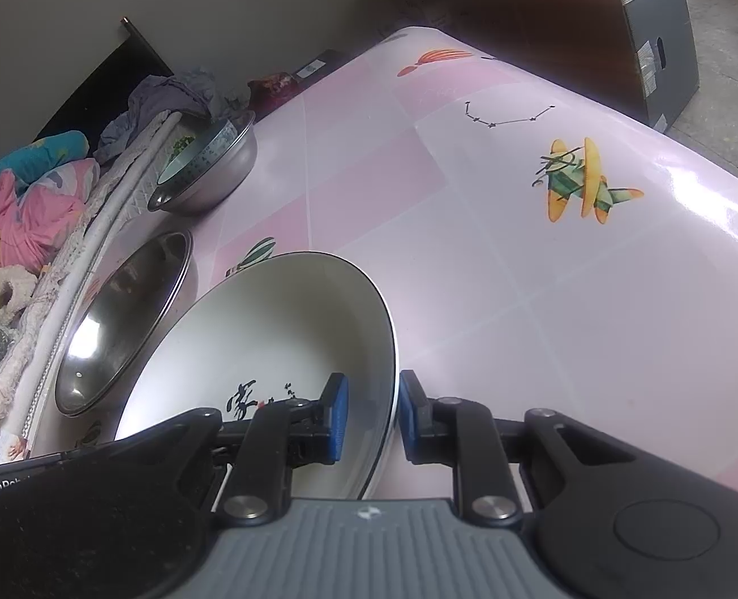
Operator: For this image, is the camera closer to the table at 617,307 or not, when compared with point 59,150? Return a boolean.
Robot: true
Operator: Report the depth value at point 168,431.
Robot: 0.079 m
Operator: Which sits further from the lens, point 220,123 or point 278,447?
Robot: point 220,123
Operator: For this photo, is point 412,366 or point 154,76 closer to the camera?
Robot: point 412,366
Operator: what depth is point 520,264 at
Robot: 0.183 m
